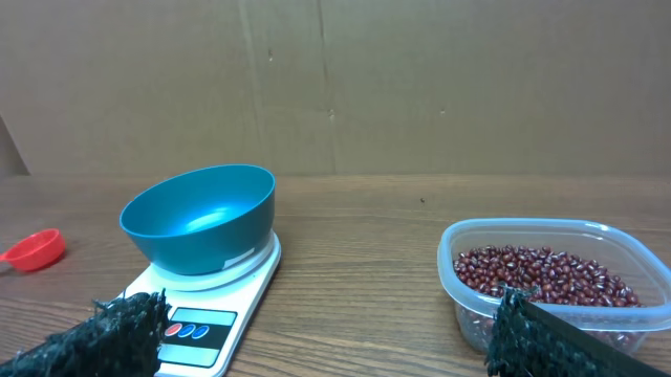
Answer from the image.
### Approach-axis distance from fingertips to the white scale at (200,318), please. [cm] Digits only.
16.8

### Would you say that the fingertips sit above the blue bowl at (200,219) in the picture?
no

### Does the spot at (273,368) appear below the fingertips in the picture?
yes

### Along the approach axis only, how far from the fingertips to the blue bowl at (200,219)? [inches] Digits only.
12.3

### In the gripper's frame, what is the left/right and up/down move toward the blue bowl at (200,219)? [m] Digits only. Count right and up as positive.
[-0.174, -0.151]

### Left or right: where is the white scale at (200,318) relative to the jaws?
left

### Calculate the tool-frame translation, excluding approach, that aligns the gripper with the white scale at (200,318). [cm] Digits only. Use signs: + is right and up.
[-12.6, -17.6]

